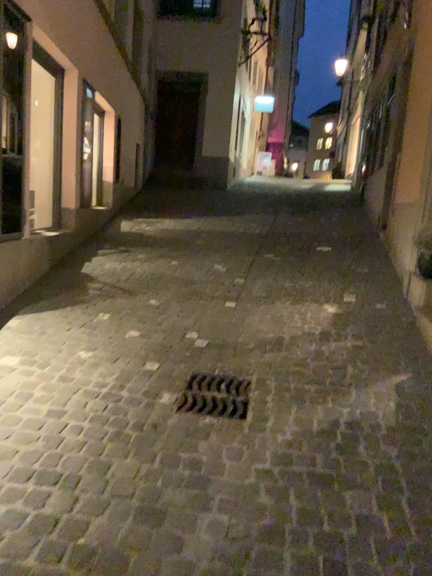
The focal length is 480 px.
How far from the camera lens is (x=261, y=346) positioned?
330cm

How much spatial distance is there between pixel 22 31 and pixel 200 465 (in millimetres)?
3382

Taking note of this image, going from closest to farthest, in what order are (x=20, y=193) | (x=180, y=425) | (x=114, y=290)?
(x=180, y=425), (x=20, y=193), (x=114, y=290)

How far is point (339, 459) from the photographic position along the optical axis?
6.88 ft

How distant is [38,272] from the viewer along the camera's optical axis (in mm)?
4188

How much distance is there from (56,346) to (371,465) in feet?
6.50

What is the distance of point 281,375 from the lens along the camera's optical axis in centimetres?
289

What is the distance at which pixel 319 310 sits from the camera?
394cm

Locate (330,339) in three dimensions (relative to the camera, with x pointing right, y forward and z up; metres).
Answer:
(0.82, 3.38, -0.41)

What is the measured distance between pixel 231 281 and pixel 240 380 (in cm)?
189

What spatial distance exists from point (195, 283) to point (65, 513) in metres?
2.96

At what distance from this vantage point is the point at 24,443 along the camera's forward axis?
2.07 m

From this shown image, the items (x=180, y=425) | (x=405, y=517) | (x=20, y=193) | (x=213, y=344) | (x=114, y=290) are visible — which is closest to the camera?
(x=405, y=517)

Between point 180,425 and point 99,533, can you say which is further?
point 180,425

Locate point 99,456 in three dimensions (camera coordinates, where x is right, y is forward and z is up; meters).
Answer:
(-0.49, 2.02, -0.74)

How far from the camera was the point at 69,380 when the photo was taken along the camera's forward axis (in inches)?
104

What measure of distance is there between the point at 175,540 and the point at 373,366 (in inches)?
70.2

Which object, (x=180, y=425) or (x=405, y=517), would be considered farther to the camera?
(x=180, y=425)

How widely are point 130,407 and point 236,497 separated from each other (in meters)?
0.80

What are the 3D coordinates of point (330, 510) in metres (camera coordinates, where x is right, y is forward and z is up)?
(0.43, 1.79, -0.86)

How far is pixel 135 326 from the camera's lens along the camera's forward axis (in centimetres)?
348

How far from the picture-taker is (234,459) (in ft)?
6.83
